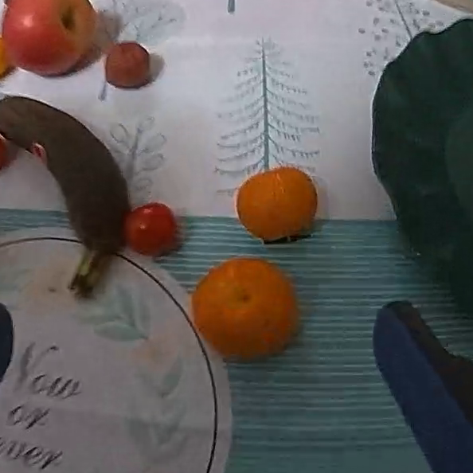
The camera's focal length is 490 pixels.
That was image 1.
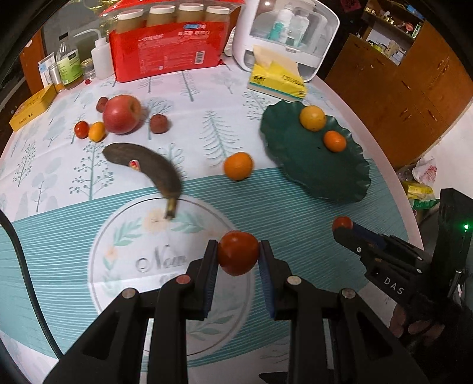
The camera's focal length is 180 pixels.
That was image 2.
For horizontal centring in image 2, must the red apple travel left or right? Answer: right
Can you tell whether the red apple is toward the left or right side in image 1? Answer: left
